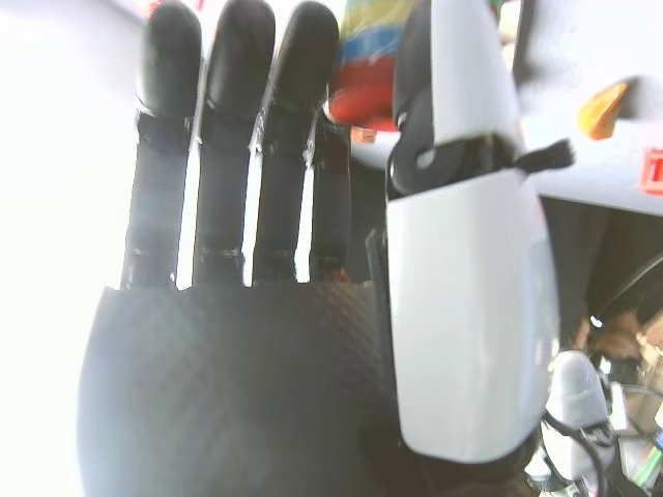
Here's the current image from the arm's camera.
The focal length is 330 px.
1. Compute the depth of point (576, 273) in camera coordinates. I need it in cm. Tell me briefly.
The camera is separated from point (576, 273) by 95.8 centimeters.
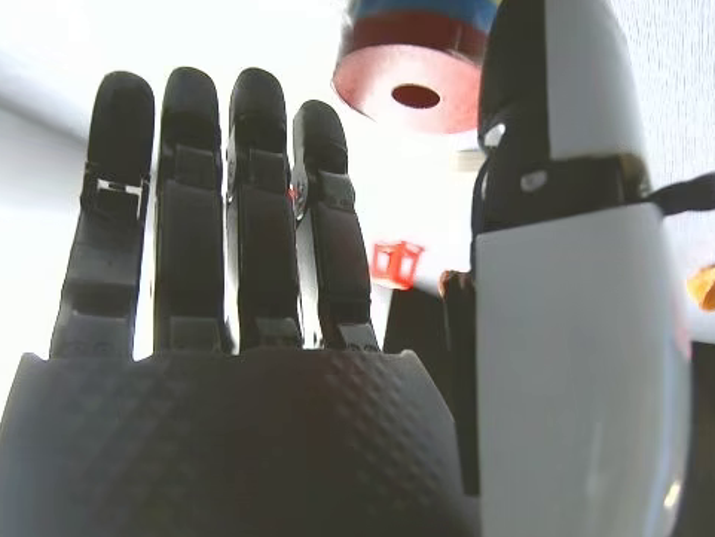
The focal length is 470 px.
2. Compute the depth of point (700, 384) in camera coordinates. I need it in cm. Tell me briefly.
The camera is separated from point (700, 384) by 97.4 centimeters.
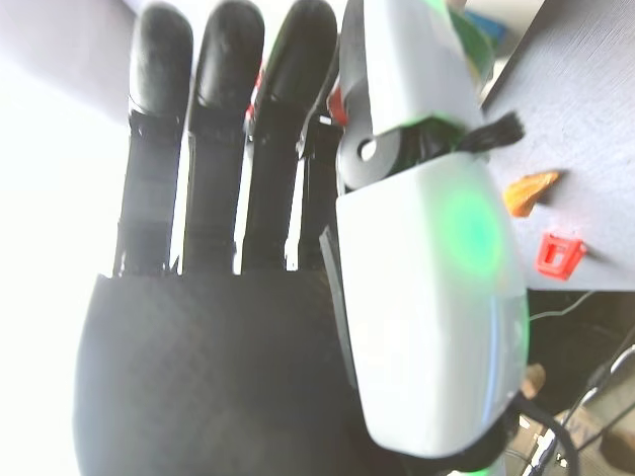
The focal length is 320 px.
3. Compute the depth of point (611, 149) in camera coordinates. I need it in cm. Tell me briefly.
The camera is separated from point (611, 149) by 17.6 centimeters.
